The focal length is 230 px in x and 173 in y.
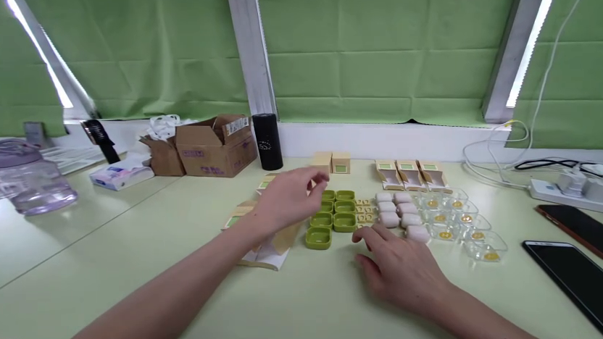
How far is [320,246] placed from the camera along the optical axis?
445 mm

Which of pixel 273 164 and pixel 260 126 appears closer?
pixel 260 126

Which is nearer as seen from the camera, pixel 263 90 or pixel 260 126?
pixel 260 126

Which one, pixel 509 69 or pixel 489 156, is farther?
pixel 489 156

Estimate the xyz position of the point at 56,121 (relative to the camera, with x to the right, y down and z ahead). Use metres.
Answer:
(-0.948, -0.256, 0.986)

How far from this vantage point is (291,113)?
0.82m

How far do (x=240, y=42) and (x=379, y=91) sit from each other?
1.570 ft

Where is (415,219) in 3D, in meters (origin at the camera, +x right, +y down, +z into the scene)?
(0.215, 0.122, 0.449)

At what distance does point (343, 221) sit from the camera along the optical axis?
49.1 cm

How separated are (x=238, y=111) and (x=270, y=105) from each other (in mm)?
113

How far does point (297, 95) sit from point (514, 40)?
2.153 ft

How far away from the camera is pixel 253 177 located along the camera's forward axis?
2.313 feet

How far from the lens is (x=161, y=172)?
30.10 inches

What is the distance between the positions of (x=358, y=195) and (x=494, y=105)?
0.57 m

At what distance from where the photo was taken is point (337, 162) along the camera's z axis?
661 mm

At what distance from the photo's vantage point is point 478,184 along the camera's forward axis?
1.939ft

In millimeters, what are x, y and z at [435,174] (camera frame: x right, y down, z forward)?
(347, 20, 584)

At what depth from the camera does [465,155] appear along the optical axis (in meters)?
0.67

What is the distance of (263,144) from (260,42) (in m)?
0.41

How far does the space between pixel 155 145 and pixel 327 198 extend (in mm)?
532

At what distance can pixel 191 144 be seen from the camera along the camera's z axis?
2.163 feet
